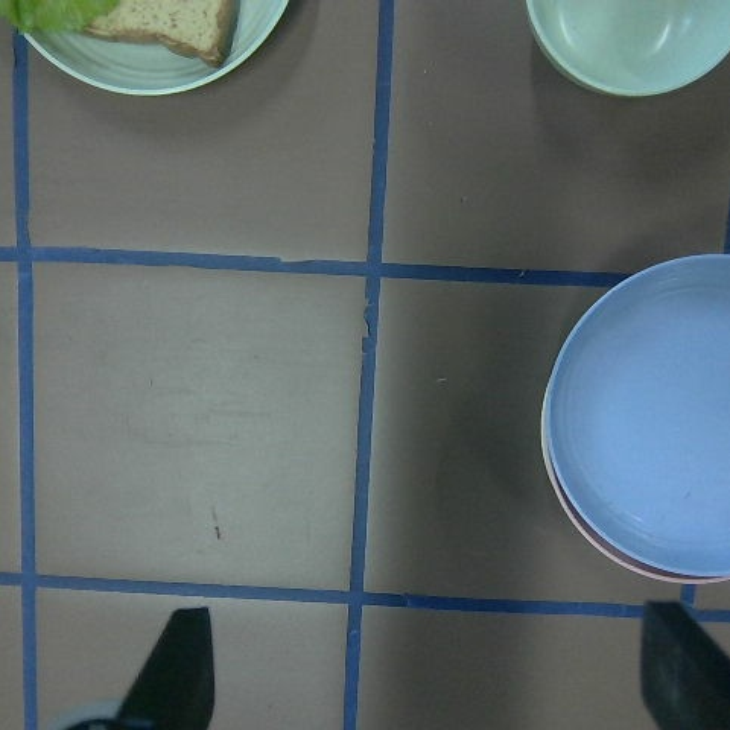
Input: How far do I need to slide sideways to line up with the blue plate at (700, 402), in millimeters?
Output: right: 215 millimeters
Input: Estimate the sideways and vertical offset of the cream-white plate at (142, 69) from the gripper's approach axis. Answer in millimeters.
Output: left: 163 millimeters, up: 218 millimeters
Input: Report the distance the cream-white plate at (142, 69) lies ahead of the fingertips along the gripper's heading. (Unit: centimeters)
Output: 32.8 centimeters
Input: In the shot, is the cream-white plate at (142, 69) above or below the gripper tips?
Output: above
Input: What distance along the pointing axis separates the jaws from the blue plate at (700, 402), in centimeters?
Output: 33.1 centimeters
